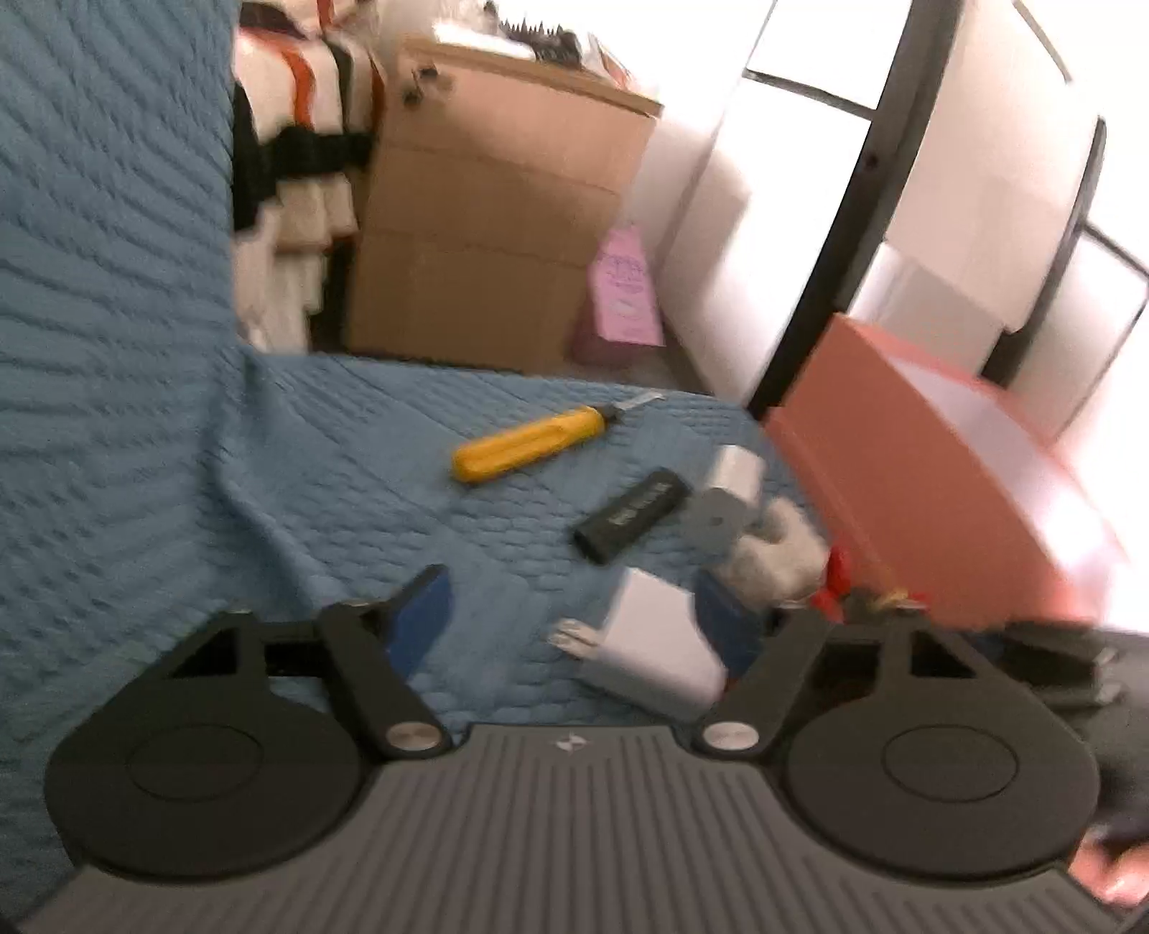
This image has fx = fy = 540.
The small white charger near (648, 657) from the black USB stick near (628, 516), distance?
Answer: 9.0 centimeters
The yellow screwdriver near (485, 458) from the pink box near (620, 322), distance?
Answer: 91.5 centimeters
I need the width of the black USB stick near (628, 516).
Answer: 2.3 centimeters
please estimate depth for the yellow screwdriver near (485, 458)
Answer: 26.5 centimeters
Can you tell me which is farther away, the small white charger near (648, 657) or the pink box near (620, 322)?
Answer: The pink box
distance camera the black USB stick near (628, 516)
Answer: 27.2 centimeters
